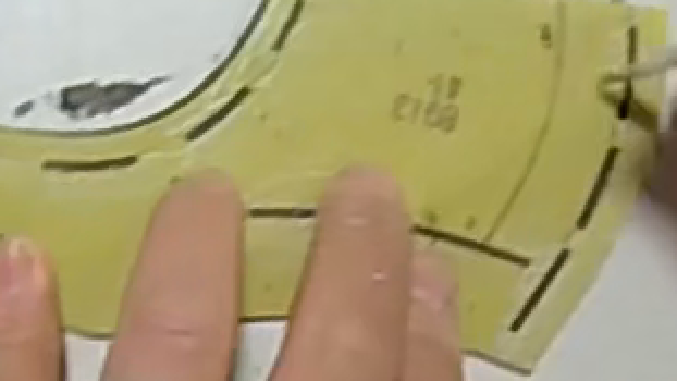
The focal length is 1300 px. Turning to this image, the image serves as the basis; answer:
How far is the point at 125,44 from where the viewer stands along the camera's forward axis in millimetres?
246

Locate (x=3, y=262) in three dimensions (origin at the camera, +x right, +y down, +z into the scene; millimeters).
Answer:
(-60, 13, 233)

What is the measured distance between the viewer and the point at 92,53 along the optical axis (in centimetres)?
24.5

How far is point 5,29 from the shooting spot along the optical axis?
0.795 ft

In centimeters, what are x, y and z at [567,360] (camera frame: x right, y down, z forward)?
(4.4, 3.3, 26.0)

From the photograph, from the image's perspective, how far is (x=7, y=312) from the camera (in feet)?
0.756

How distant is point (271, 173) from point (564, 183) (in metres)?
0.058

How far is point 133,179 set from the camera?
0.242m

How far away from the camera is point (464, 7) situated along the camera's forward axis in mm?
254

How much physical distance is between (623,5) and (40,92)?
114mm

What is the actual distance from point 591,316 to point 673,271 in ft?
0.063

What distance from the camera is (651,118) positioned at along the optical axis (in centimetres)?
25.9

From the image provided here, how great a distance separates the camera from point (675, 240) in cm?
26.3

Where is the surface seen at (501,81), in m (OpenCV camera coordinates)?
(0.032, -0.021, 0.255)

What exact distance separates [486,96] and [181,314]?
0.085 m

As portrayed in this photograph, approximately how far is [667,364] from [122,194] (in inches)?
4.40

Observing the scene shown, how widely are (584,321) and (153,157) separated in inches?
3.54

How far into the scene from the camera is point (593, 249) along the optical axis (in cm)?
25.8
